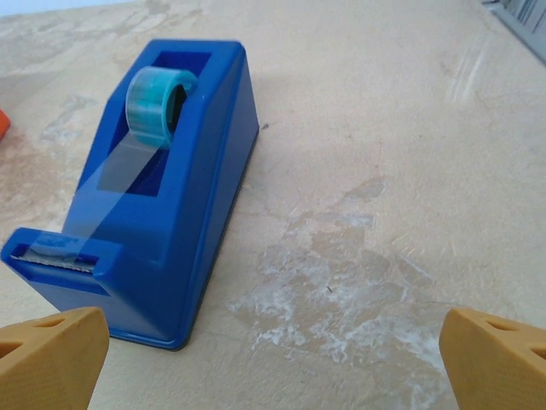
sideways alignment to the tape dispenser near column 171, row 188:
Left: 4.4 cm.
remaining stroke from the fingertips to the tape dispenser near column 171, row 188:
6.0 cm.
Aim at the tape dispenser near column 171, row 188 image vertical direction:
Up.
